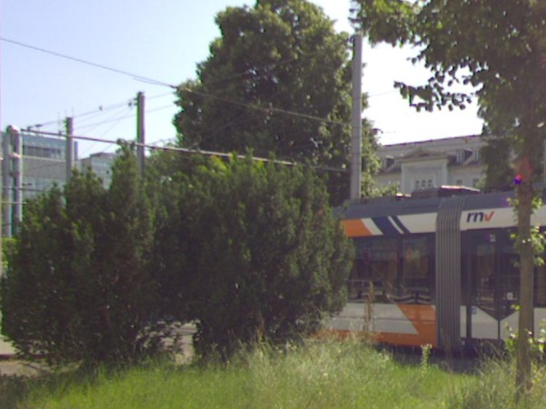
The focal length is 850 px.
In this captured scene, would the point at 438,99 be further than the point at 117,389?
No

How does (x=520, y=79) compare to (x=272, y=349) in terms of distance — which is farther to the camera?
(x=272, y=349)

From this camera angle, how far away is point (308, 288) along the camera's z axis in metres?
12.1

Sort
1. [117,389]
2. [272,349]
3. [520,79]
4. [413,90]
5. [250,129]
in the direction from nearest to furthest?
[413,90]
[520,79]
[117,389]
[272,349]
[250,129]

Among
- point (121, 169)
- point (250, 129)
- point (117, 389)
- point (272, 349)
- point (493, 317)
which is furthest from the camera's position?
point (250, 129)

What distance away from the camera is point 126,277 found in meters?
12.3

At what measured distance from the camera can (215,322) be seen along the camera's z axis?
1185 centimetres

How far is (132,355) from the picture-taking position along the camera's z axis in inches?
469

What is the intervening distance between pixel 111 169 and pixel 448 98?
625 centimetres

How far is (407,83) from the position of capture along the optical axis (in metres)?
7.20

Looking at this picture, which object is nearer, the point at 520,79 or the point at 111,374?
the point at 520,79

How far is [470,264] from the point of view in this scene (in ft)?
52.9

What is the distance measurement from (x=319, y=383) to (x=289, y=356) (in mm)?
2528

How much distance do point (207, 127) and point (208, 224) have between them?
91.5ft

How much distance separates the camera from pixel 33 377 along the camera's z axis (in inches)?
488

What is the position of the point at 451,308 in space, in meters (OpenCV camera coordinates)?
(3.52, 2.00, 16.52)

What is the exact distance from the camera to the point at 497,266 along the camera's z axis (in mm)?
17901

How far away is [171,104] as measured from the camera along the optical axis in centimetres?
4506

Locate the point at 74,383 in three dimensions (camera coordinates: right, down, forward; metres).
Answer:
(-2.27, 2.06, 10.56)

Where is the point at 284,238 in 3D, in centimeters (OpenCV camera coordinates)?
(17, 48, 1232)

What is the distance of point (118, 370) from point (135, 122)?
3234cm

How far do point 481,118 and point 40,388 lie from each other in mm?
36791

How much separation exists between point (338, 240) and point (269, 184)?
4.63 ft
